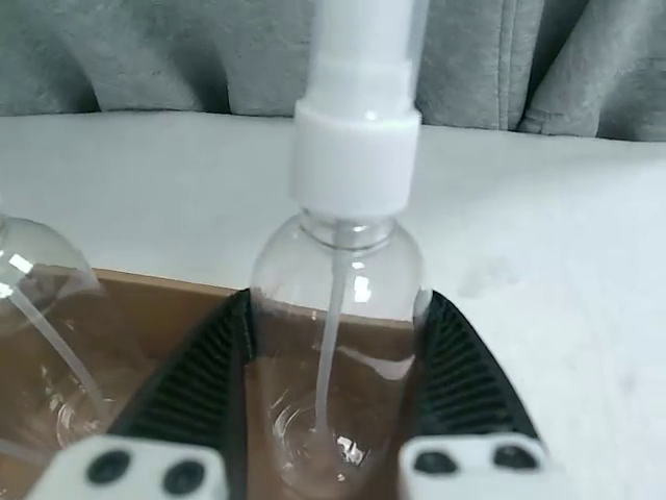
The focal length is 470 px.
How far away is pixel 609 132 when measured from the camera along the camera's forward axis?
0.305 meters

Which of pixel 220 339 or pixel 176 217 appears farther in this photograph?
pixel 176 217

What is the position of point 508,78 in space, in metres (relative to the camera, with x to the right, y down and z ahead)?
(0.098, -0.101, 0.278)

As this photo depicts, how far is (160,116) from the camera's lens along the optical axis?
34.9 centimetres

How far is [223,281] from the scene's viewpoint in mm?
237

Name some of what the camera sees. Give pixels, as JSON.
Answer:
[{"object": "bottle", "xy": [335, 261]}]

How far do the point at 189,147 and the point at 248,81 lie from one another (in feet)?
0.212

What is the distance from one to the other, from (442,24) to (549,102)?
8.5 centimetres

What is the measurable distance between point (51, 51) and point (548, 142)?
1.037 ft

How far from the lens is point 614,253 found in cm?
23.8

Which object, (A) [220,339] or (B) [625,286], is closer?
(A) [220,339]

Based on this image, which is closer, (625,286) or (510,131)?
(625,286)

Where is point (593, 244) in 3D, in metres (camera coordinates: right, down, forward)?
(0.129, -0.003, 0.243)

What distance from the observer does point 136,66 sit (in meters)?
0.284

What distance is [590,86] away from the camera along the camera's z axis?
0.274m

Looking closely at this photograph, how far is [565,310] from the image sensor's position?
0.214m

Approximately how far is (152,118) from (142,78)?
0.195 feet

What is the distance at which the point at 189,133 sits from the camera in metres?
0.334
